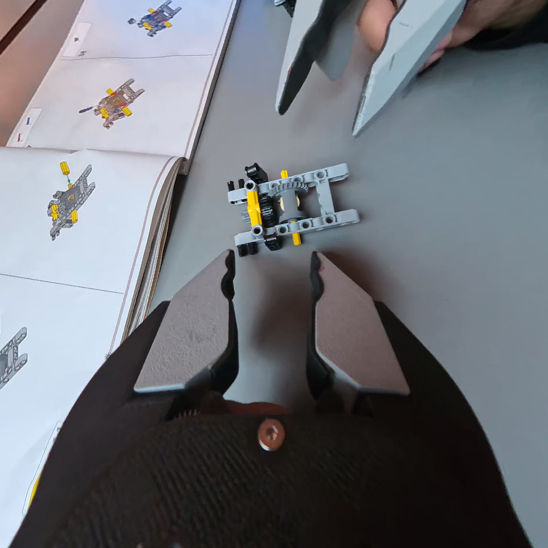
Estimate how far from the lens the point at 416,107 is.
1) 37 mm 2) 64 mm 3) 190 mm 4) 110 mm
=> 3
Which lies at the greater depth: the point at 46,447 or the point at 373,359?
1) the point at 373,359 2) the point at 46,447
=> 2
Which is farther away in this picture, the point at 107,378 or the point at 216,24?
1) the point at 216,24 2) the point at 107,378
=> 1
Between the point at 515,194 and the point at 373,359, what's the distance?
1) 835 mm 2) 184 mm 3) 1781 mm 4) 392 mm
=> 2
the depth at the point at 515,194?
1) 160 mm 2) 80 mm
=> 1
How far back from the lens is the point at 105,303?
1) 160 mm 2) 784 mm 3) 462 mm 4) 272 mm
=> 1
Estimate how far the point at 416,107 lies from the point at 216,24 in the physical scene.
1) 227 mm 2) 140 mm
=> 1
